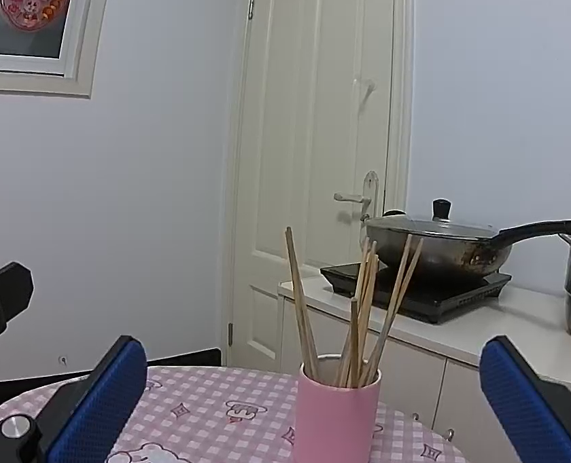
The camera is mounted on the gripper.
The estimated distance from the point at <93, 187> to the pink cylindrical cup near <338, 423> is 152.3 cm.
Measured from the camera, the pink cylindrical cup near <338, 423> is 35.6 cm away.
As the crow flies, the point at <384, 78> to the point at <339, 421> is 111.5 cm.
